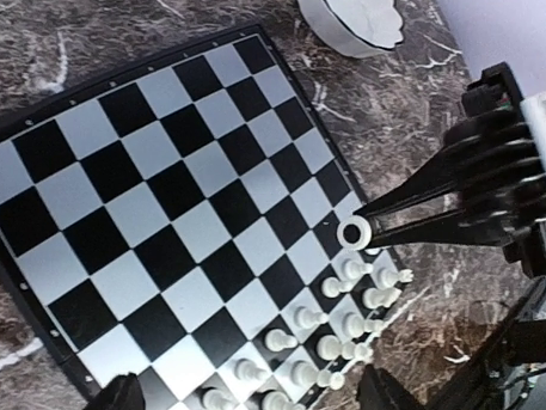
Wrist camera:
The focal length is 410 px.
Q: distance from camera to the white scalloped bowl at (x=350, y=1)?
A: 446 millimeters
B: 210 millimeters
C: 2008 millimeters
D: 946 millimeters
A: A: 446 millimeters
Q: How much extra distance from the camera does the surface at (x=388, y=176) have compared with the surface at (x=243, y=391)?
A: 107 millimeters
B: 159 millimeters
C: 72 millimeters
A: B: 159 millimeters
Q: Please identify which of the surface at (x=364, y=57) and the surface at (x=165, y=269) is nearest the camera.
A: the surface at (x=364, y=57)
B: the surface at (x=165, y=269)
A: B: the surface at (x=165, y=269)
Q: So how far away from us is the surface at (x=22, y=287) in this picture?
A: 504 millimeters
B: 196 millimeters
C: 315 millimeters
D: 808 millimeters
A: B: 196 millimeters
Q: how far away is the surface at (x=122, y=258) from the camera in this shot
A: 120 millimeters
B: 234 millimeters
A: B: 234 millimeters
Q: Distance of the surface at (x=98, y=159) from the lens?
A: 899 millimeters
B: 237 millimeters
C: 1750 millimeters
D: 461 millimeters
A: B: 237 millimeters
